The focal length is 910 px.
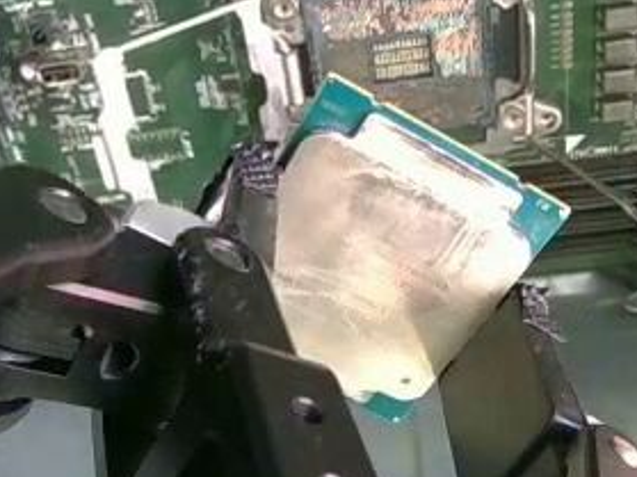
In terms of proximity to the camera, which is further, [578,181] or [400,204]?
[578,181]

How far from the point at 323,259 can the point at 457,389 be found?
3.2 cm

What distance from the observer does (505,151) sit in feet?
1.035

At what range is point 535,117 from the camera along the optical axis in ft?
1.011

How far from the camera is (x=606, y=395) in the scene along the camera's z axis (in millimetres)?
290

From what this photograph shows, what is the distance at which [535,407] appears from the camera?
127 mm

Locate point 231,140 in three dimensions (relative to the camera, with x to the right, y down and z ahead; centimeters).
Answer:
(-3.0, -3.3, 31.7)

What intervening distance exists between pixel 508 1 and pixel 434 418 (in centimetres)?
13.2

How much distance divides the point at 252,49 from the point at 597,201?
0.133 metres

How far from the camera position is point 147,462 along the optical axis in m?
0.099

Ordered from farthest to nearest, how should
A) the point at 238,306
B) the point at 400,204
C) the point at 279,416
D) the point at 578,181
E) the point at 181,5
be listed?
the point at 578,181 → the point at 181,5 → the point at 400,204 → the point at 238,306 → the point at 279,416

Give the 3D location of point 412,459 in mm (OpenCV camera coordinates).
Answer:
(29, 68, 272)

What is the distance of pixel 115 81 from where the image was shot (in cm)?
25.7

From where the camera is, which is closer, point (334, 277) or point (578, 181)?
point (334, 277)

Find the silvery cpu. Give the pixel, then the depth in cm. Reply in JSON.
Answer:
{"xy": [393, 259], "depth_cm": 14.6}

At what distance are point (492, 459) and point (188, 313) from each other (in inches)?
2.17

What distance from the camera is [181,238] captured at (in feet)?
0.384

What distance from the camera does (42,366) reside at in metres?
0.102
